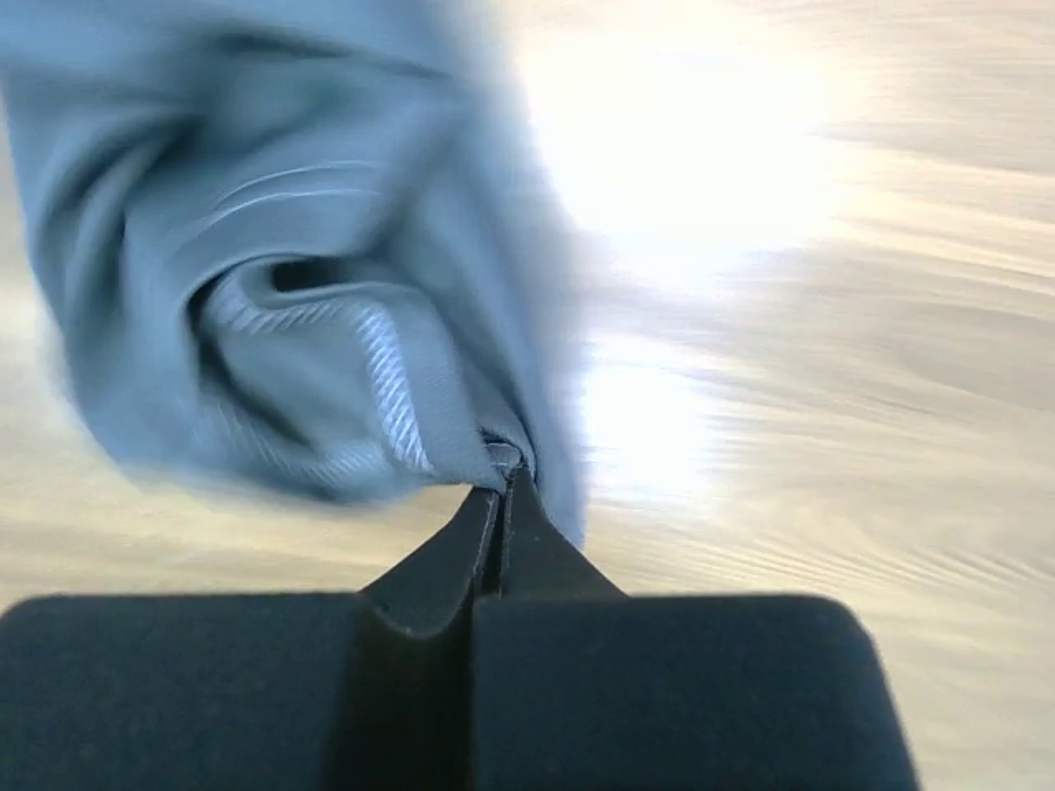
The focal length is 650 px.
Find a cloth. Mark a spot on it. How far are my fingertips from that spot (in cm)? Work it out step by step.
Where the fingertips would meet: at (505, 484), depth ≈ 14.9 cm
Cloth: at (290, 251), depth ≈ 17.3 cm
Forward = object depth − fingertip depth = 17.3 − 14.9 = 2.4 cm
Right of the fingertips ≈ -5.9 cm
Down from the fingertips ≈ -5.9 cm
Straight-line distance = √(forward² + right² + down²) = √(2.4² + (-5.9)² + (-5.9)²) = 8.7 cm
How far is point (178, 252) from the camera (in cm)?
17.0
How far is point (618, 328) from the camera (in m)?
0.205
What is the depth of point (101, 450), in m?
0.199
